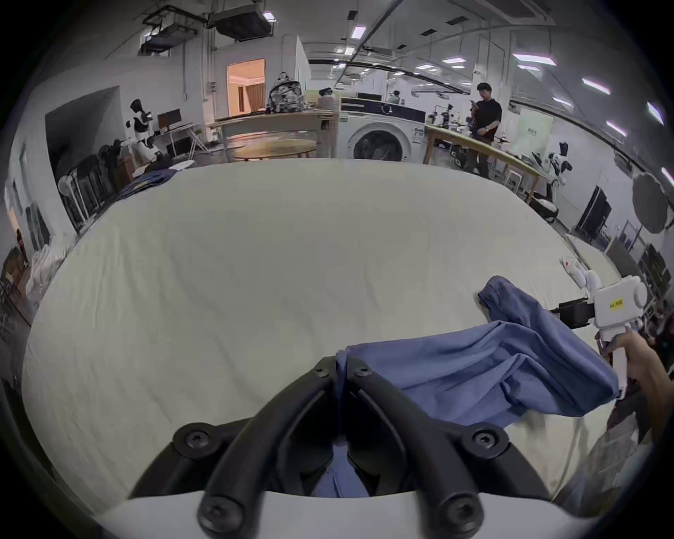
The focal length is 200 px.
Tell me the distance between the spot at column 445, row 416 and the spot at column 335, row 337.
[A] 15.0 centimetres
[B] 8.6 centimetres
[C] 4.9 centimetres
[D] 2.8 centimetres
A

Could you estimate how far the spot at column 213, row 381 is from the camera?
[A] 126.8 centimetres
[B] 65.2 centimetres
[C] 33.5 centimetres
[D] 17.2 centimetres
D

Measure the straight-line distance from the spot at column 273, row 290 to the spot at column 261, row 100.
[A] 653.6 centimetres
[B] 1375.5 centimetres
A

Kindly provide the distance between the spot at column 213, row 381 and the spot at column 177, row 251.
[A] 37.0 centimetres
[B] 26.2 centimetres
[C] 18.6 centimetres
B

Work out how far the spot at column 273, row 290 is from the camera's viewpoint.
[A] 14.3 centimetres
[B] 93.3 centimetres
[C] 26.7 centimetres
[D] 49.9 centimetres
C

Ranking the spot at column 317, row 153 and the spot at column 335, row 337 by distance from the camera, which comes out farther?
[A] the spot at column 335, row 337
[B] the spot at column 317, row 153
B

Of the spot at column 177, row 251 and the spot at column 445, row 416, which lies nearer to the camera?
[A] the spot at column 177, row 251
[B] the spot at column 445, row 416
B

